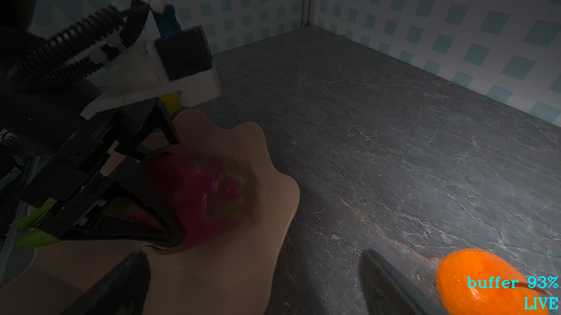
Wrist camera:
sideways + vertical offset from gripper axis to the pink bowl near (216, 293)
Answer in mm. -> Left 30mm, then down 108mm.
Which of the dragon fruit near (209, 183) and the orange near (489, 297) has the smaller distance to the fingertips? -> The dragon fruit.
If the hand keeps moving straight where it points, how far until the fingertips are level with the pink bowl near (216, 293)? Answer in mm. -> 53mm.
